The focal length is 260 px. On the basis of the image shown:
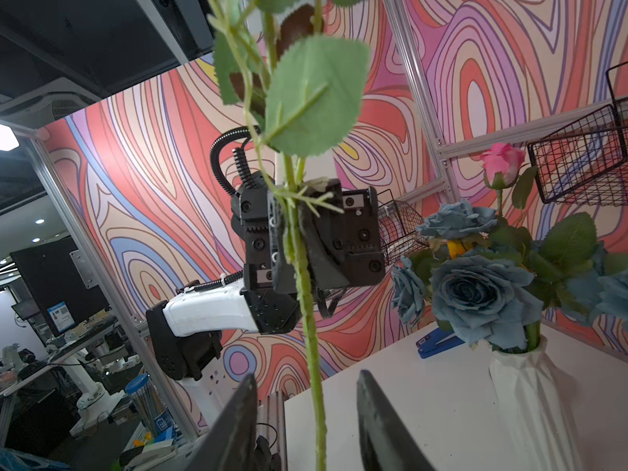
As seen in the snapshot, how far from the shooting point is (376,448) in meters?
0.068

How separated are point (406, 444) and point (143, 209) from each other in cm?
82.5

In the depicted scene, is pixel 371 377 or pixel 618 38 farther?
pixel 618 38

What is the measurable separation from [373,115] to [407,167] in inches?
7.12

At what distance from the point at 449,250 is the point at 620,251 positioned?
42.5 cm

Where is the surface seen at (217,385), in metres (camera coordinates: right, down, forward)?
(-0.161, 0.231, 0.432)

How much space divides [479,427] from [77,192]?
1064 millimetres

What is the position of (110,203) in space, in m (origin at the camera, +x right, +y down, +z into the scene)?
(-0.551, -0.081, 0.699)

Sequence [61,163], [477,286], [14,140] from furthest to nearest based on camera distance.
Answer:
1. [61,163]
2. [14,140]
3. [477,286]

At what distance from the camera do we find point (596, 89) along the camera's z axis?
1.450 feet

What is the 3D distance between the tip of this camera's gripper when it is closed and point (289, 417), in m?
0.761

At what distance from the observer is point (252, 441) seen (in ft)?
0.274

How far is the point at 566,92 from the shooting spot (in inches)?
18.90

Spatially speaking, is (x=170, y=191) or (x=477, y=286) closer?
(x=477, y=286)

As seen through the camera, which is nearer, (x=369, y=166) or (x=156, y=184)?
(x=156, y=184)

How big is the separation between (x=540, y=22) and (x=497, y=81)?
0.380 ft

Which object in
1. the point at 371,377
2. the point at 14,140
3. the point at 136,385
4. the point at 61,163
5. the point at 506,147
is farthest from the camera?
the point at 136,385

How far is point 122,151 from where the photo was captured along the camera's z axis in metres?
0.688

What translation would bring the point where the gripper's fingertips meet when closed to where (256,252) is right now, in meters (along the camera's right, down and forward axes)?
(-0.042, -0.039, 0.102)

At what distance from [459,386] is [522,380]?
29.5 cm

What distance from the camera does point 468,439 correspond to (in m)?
0.508

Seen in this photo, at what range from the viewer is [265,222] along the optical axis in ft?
0.635

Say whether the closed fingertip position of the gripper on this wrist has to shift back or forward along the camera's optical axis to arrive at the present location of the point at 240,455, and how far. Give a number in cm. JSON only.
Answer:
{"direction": "back", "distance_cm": 2.5}

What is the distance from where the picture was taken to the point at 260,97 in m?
0.095

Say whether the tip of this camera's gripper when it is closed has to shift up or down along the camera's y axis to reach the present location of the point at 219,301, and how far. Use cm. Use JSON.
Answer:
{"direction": "down", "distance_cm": 3.5}

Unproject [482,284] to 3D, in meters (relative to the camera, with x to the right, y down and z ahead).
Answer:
(0.174, 0.047, 0.277)

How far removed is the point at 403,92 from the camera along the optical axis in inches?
31.32
